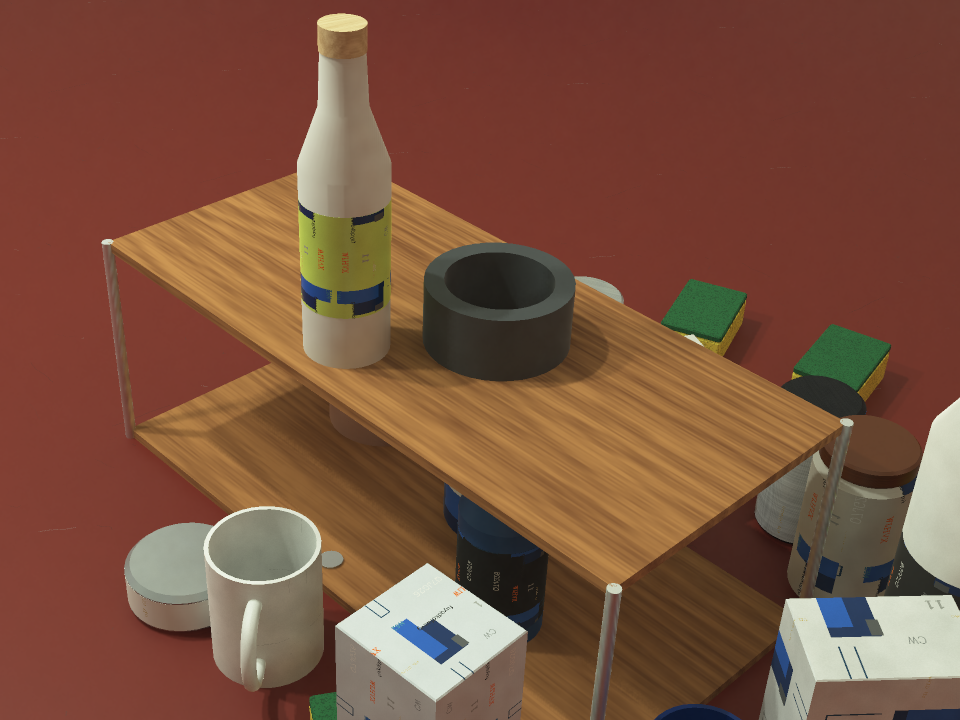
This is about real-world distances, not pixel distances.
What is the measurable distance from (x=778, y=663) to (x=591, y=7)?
142.5cm

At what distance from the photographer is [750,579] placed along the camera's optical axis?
106.1 cm

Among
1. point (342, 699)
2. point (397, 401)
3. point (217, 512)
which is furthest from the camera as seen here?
point (217, 512)

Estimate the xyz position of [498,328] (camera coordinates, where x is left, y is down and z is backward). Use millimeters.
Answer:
(-12, -21, -916)

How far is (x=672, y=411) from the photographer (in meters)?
0.919

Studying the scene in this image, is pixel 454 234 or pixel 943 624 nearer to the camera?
pixel 943 624

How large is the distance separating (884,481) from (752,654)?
0.153m

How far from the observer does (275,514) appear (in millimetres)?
962

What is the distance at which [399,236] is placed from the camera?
1097 millimetres

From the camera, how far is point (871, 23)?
206.3cm

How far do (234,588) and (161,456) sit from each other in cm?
27.3

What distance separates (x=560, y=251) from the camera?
4.803 feet

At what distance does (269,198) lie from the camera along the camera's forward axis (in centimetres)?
114.0

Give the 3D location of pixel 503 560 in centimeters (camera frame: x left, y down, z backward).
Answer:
(-1.6, 13.3, -93.3)

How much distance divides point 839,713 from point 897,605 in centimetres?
7.7

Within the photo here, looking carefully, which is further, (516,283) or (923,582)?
(516,283)

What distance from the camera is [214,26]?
76.56 inches
